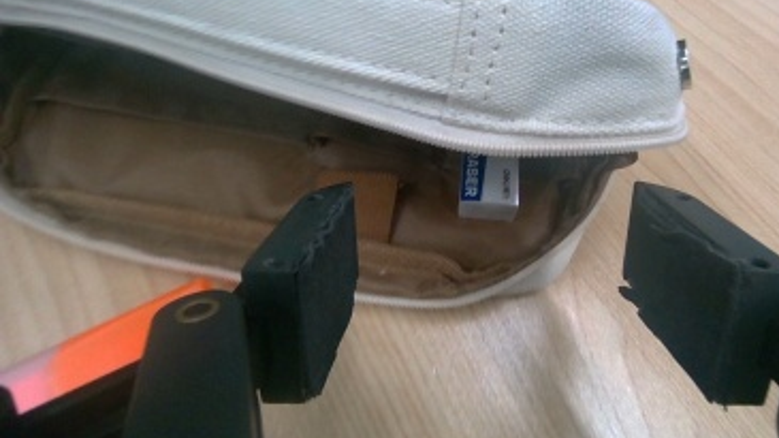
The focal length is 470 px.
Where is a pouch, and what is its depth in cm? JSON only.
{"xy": [240, 69], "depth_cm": 10.8}
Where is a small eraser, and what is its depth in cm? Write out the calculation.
Location: (487, 184)
Endpoints: (459, 186), (517, 186)
Size in pixels = 517 - 459 = 58 px
Actual size: about 1.7 cm
Depth = focal length * actual size / size in pixels = 470 * 1.7 / 58 = 13.8 cm
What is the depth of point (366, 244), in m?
0.140
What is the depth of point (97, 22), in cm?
11.3
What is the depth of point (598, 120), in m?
0.097
